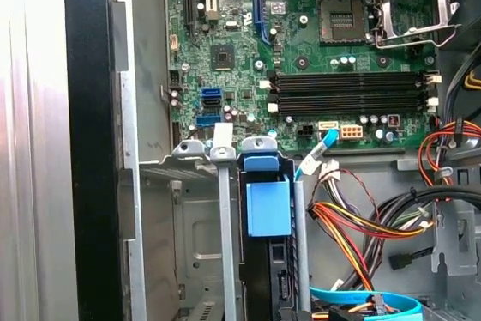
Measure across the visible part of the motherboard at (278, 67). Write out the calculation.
True size: about 24.3 cm
Opposite edges: (169, 67), (435, 67)
Apparent size = 435 - 169 = 266 px
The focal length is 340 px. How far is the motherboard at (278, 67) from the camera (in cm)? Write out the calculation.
Distance = focal length * true size / apparent size = 340 * 24.3 / 266 = 31.1 cm
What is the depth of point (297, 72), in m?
0.307
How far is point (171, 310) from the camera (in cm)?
28.1
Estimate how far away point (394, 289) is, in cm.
32.4
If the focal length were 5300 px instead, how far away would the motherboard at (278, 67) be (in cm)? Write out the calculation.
Distance = focal length * true size / apparent size = 5300 * 24.3 / 266 = 484.2 cm
